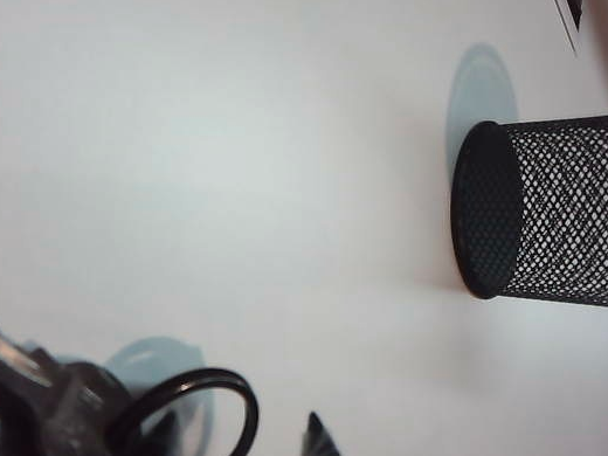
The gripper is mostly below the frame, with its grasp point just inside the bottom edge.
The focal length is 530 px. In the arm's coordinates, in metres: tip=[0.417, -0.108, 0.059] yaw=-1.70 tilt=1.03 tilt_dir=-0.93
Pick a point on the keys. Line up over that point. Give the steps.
Keys: at (56, 425)
Going straight down, the gripper lands at: (175, 416)
Error right in the picture ≈ -0.021 m
Error up in the picture ≈ 0.001 m
Picture right, in the arm's axes = (cos(yaw), sin(yaw)) = (cos(-1.70), sin(-1.70)) = (-0.129, -0.992)
Picture up, in the arm's axes = (-sin(yaw), cos(yaw)) = (0.992, -0.129)
Move = error right · picture right + error up · picture up = -0.021 · (-0.129, -0.992) + 0.001 · (0.992, -0.129) = (0.004, 0.021) m
New position = tip + move = (0.417, -0.108) + (0.004, 0.021) = (0.421, -0.087) m
Length of the move = √(0.004² + 0.021²) = 0.021 m
Already lined up (within 0.02 m)? 0.021 ≥ 0.02, so no
